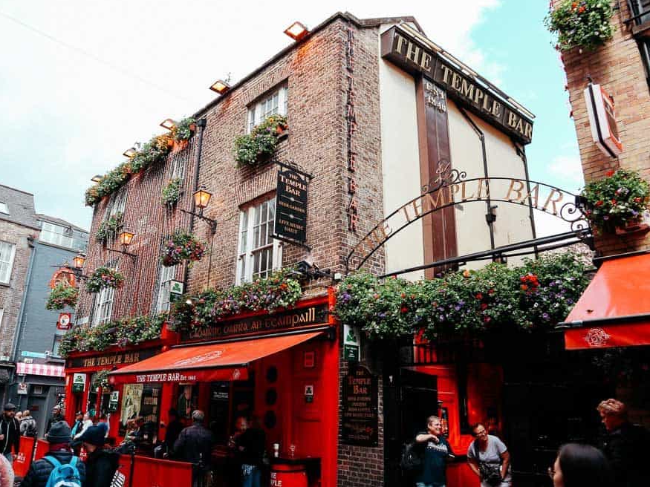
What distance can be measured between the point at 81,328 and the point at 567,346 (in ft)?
56.4

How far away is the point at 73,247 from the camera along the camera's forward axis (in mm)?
29806

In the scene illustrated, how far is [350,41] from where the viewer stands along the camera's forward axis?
35.9 feet

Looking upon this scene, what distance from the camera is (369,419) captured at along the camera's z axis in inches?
328

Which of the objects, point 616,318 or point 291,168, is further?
point 291,168

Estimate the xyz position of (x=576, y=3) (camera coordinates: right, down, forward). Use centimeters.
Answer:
(363, -348, 734)

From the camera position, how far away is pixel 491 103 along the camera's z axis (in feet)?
48.8

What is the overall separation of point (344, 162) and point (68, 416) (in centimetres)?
1458

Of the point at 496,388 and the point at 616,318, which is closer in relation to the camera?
the point at 616,318

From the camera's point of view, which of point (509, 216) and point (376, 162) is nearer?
point (376, 162)

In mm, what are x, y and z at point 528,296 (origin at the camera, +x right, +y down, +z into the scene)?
(2633, 687, 6566)

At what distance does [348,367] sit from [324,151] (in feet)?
14.4

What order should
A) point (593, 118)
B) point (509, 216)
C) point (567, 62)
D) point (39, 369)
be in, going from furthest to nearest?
point (39, 369) > point (509, 216) > point (567, 62) > point (593, 118)

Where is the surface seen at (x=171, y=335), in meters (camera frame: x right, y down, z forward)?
(-4.02, 2.42, 12.96)

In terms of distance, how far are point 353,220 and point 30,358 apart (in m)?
23.1

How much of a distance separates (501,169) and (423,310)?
935cm

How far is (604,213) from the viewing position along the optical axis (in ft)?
20.8

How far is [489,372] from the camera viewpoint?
12133 mm

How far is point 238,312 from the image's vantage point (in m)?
10.8

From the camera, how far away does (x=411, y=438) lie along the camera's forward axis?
28.5 ft

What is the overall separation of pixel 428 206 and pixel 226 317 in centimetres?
523

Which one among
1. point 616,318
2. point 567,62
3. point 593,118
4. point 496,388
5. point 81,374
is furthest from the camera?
point 81,374

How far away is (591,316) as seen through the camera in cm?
523
